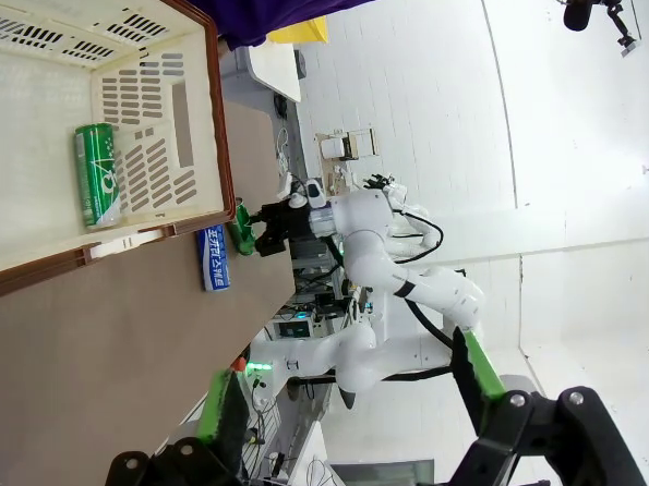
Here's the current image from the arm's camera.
Question: The spot at <609, 374> — depth? (Unit: meters)
Answer: 3.35

Question: The spot at <399, 430> — depth? (Unit: meters)
Answer: 3.61

Question: The spot at <596, 314> — depth? (Unit: meters)
Answer: 4.09

Question: The spot at <465, 15> — depth? (Unit: meters)
Answer: 3.72

